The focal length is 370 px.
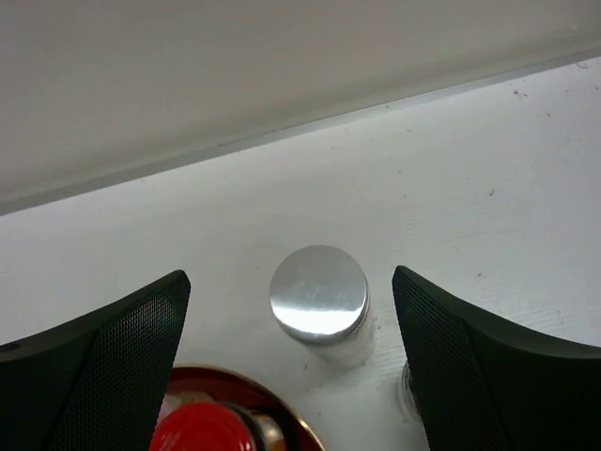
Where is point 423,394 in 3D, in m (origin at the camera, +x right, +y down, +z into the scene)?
(0.037, 0.051, 0.113)

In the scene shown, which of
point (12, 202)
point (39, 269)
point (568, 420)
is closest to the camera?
point (568, 420)

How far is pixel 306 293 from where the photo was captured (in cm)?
21.3

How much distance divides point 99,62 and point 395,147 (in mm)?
325

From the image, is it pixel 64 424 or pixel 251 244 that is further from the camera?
pixel 251 244

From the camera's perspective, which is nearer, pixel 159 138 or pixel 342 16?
pixel 342 16

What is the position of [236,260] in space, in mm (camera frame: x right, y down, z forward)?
(-71, 34, 398)

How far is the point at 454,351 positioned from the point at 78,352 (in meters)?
0.09

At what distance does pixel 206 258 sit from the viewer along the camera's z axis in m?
0.41

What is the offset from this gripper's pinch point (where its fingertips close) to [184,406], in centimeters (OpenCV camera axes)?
(-6.2, 8.2, 6.0)

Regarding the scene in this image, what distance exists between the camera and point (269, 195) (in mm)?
427

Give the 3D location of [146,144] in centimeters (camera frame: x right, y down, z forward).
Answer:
(-20.6, -11.2, 48.7)

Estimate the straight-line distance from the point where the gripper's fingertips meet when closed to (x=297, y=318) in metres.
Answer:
0.07

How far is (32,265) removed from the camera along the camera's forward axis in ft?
1.48

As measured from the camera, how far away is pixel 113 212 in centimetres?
46.2

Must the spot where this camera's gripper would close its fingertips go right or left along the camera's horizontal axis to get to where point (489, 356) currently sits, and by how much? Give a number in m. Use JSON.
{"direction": "right", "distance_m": 0.042}

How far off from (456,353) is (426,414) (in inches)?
1.36

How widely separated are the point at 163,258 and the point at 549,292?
389mm

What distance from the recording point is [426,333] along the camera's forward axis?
0.11 metres

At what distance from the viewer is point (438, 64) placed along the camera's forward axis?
43.7cm

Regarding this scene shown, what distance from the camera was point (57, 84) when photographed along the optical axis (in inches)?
15.06

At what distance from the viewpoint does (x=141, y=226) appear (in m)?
0.44

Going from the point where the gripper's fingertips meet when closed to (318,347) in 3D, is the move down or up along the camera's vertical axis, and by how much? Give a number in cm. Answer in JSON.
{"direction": "down", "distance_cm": 4.9}

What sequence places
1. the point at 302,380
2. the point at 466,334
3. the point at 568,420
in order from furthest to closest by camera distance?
the point at 302,380 → the point at 466,334 → the point at 568,420

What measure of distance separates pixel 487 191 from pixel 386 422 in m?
0.24

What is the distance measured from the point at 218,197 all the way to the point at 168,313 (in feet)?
1.06

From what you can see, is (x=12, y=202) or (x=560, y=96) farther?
(x=12, y=202)
